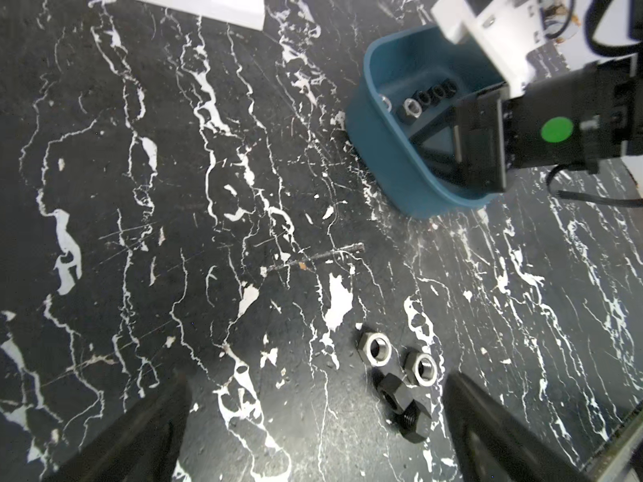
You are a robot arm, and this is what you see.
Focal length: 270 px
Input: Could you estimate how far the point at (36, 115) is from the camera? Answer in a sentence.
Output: The depth is 18.0 centimeters.
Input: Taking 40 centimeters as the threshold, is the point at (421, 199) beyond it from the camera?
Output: No.
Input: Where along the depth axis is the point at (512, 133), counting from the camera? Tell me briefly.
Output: Estimated at 21.3 centimeters.
